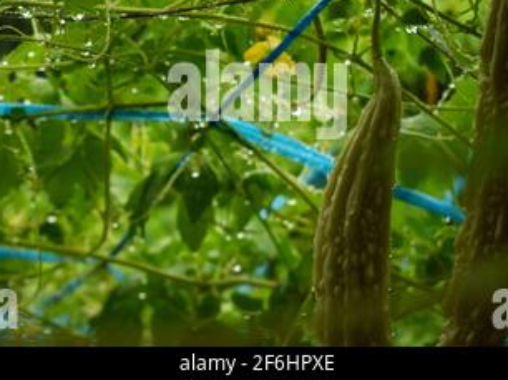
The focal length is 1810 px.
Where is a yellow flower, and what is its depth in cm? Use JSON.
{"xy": [264, 52], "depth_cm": 145.5}
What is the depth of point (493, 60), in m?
0.892
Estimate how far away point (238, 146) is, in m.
1.673
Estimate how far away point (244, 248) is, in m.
1.848
